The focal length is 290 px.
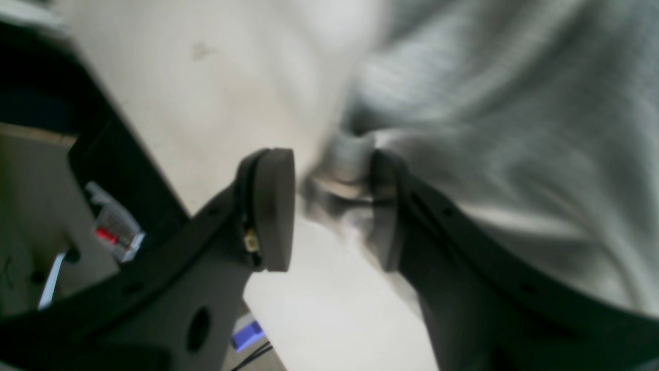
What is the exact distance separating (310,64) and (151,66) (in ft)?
0.476

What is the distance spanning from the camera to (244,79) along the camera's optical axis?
7.68 inches

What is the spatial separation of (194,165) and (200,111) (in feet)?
0.137

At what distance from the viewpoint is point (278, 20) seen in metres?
0.177

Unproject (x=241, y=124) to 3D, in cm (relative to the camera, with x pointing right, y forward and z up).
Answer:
(-6.1, 20.0, 4.2)

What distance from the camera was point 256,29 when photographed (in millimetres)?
185

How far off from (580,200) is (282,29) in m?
0.176

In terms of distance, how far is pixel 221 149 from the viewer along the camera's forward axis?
0.210m

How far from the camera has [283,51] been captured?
179mm

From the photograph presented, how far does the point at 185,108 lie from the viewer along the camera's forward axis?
0.219m

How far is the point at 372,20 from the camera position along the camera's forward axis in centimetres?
15.4

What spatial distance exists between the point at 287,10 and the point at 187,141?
4.73 inches

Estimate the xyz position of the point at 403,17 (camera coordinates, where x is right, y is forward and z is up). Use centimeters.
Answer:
(3.7, 14.6, 8.5)

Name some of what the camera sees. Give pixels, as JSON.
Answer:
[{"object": "T-shirt", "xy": [500, 126]}]

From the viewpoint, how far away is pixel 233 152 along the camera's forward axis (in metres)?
0.206
